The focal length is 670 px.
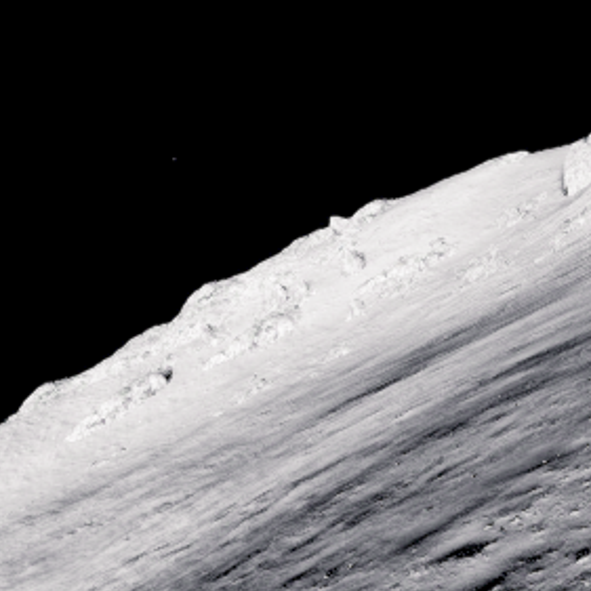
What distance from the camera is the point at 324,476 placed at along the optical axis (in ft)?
54.4

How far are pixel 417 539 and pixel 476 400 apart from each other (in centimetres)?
750

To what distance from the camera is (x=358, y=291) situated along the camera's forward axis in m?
68.3

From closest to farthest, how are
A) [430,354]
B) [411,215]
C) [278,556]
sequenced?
1. [278,556]
2. [430,354]
3. [411,215]

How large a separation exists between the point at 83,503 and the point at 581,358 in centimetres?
4315

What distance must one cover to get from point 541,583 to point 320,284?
2799 inches

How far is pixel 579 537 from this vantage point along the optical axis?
17.9 ft

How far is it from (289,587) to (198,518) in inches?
684

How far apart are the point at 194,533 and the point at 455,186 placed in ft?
215

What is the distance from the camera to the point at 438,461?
36.9ft

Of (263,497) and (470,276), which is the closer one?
(263,497)

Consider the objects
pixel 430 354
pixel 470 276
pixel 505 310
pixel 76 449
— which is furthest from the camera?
pixel 76 449

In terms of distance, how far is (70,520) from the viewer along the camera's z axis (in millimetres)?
43461

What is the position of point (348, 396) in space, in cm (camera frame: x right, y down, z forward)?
(271, 543, 3532)

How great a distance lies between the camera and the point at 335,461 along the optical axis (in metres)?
17.8

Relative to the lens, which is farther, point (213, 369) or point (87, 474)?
point (213, 369)

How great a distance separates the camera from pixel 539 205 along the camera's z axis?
205 feet

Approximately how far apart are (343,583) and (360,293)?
61006 mm

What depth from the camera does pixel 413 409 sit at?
741 inches

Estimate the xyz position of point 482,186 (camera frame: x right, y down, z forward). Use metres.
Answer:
(20.76, -11.91, 76.77)

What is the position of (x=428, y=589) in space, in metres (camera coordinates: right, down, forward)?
(1.17, 2.64, 5.92)

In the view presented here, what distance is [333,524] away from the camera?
11224 mm

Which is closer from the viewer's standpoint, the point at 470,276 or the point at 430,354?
the point at 430,354
